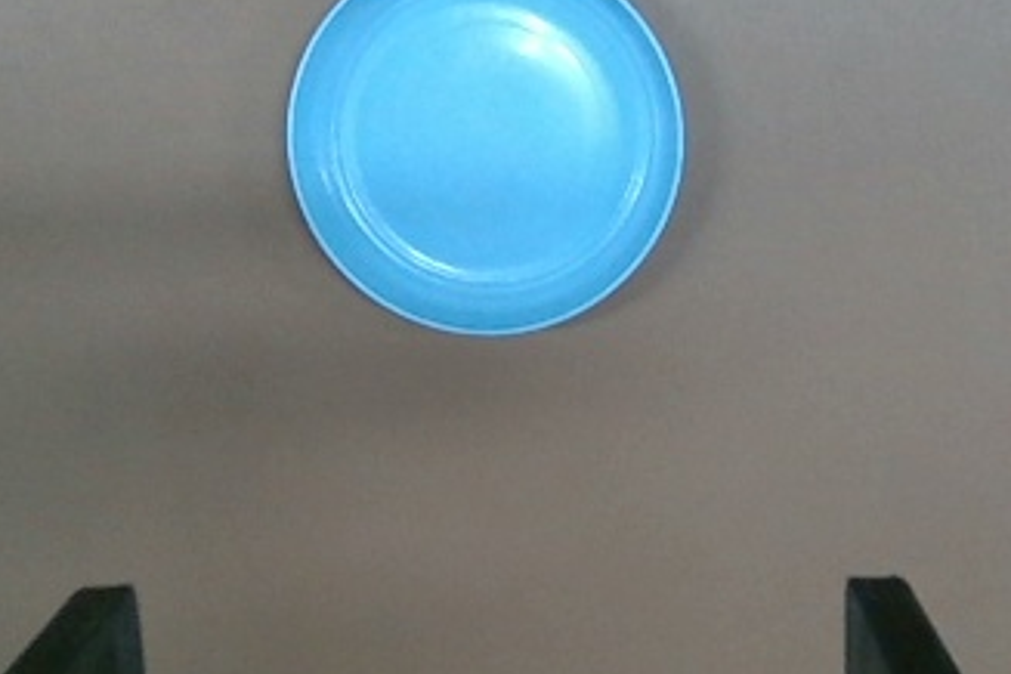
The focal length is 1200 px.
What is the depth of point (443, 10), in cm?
60.1
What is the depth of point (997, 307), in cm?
61.5
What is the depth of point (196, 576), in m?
0.654
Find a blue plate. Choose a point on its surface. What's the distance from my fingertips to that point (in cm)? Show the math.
Where the fingertips would meet: pixel (496, 598), depth ≈ 16.4 cm
Blue plate: pixel (483, 112), depth ≈ 60.9 cm
Ahead = object depth - fingertip depth = 60.9 - 16.4 = 44.5 cm
Right of the fingertips ≈ -3.6 cm
Down from the fingertips ≈ -8.5 cm
Straight-line distance = √(ahead² + right² + down²) = √(44.5² + (-3.6)² + (-8.5)²) = 45.4 cm
